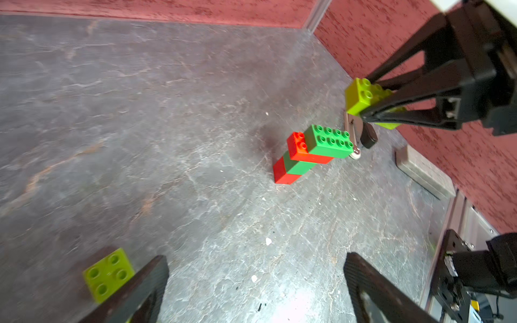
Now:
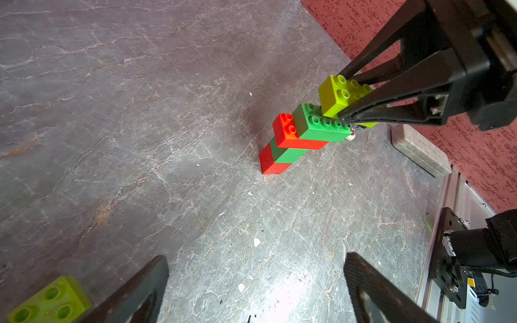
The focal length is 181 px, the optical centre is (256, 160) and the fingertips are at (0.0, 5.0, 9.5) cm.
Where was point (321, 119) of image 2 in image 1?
[327, 138]
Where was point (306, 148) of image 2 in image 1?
[314, 162]
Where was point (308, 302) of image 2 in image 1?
[312, 300]
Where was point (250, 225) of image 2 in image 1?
[263, 226]
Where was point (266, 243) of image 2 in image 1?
[276, 243]
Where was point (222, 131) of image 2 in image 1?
[242, 144]
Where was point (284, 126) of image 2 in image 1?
[297, 142]
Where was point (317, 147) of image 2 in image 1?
[324, 161]
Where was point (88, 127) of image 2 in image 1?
[138, 135]
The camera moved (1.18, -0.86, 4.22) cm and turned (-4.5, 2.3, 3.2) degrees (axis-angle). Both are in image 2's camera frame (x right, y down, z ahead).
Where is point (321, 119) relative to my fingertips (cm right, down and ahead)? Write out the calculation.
Match in image 1: (327, 138)
Lens distortion: small
Corrected for the turn = (327, 138) rotated by (4.5, -2.3, -3.2) degrees = (318, 120)
Parallax in x = 318 - 321 = -3 px, too small to triangulate
Depth ≈ 19.5 cm
Right of the camera ≈ 7.0 cm
Down from the camera ≈ -4.1 cm
Offset = (right, down, depth) - fingertips = (7.0, -4.1, 19.5) - (0.0, 5.0, 9.5) = (7.0, -9.1, 10.0) cm
Between the fingers? no
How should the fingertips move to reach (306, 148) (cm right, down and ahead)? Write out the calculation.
Match in image 1: (314, 162)
Lens distortion: small
Corrected for the turn = (314, 162) rotated by (4.5, -2.3, -3.2) degrees = (306, 145)
Parallax in y = 145 - 148 = -3 px, too small to triangulate
Depth ≈ 22.5 cm
Right of the camera ≈ 6.1 cm
Down from the camera ≈ -1.3 cm
Offset = (right, down, depth) - fingertips = (6.1, -1.3, 22.5) - (0.0, 5.0, 9.5) = (6.1, -6.3, 13.0) cm
Between the fingers? no
